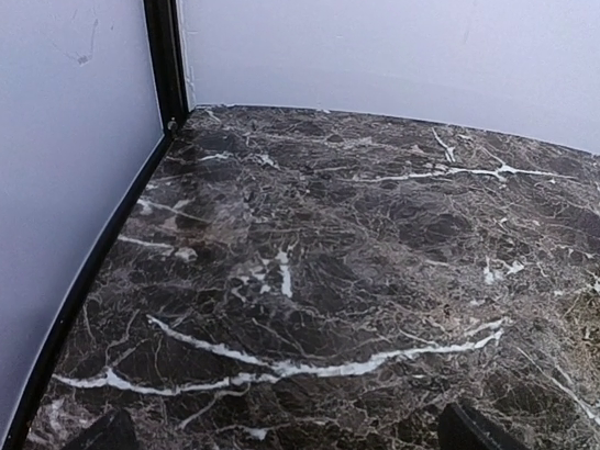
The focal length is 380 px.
Of pixel (x=69, y=293) and pixel (x=1, y=87), nearest the camera position is pixel (x=1, y=87).
Of pixel (x=291, y=23) and pixel (x=275, y=258), nearest the camera position is pixel (x=275, y=258).
Of pixel (x=245, y=416) and pixel (x=93, y=229), nearest the camera position is pixel (x=245, y=416).
Pixel (x=504, y=125) lies at roughly 17.5 inches from the camera.
Measured point to point, pixel (x=245, y=416) and pixel (x=69, y=293) are 7.5 inches apart.
